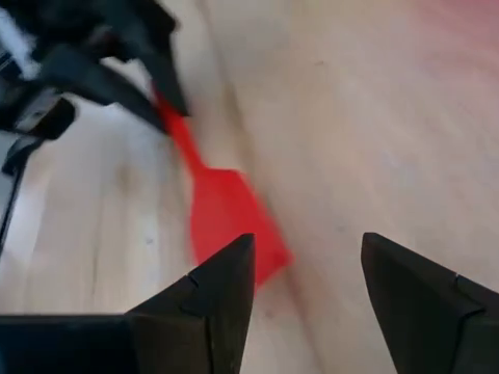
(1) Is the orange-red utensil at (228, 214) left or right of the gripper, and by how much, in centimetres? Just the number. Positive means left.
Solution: 3.3
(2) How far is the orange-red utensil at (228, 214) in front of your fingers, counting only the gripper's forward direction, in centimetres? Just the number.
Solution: 5.0
